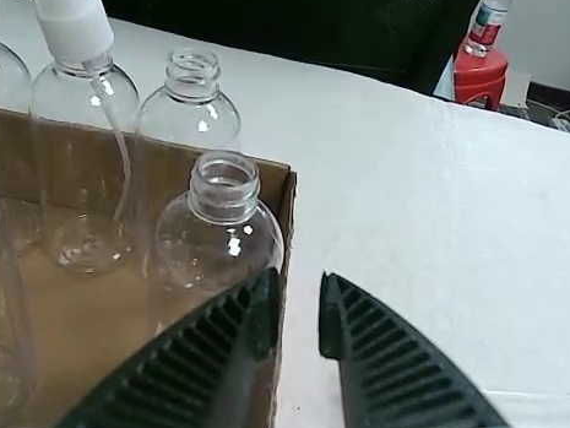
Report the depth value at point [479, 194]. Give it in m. 0.361 meters
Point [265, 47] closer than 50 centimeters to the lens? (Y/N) N
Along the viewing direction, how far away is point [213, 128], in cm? 20.3 centimeters
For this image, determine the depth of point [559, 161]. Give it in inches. 16.2 inches
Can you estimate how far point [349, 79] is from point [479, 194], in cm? 15.1 centimeters
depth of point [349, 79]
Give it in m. 0.447 meters
